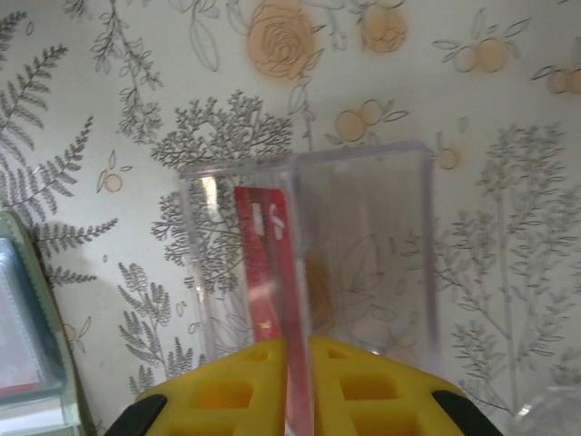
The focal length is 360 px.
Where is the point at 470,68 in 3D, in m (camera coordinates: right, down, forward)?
(0.070, -0.059, 0.139)

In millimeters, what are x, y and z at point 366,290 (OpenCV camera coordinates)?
(32, 31, 153)

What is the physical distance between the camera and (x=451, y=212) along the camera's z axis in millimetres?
148

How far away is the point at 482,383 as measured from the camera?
160mm

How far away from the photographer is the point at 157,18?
13.9 cm

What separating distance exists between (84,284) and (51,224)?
1.17 inches

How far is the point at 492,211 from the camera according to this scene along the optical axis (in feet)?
0.485

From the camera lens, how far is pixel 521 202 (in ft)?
0.482

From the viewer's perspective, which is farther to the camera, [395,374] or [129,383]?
[129,383]

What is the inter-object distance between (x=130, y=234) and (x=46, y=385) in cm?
7.6

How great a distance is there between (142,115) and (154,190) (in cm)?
3.1

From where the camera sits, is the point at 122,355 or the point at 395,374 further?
the point at 122,355

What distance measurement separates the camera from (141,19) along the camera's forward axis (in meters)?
0.139

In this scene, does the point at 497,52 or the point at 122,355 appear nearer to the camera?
the point at 497,52

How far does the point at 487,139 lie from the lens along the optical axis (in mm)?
143

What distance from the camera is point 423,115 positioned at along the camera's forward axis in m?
0.142
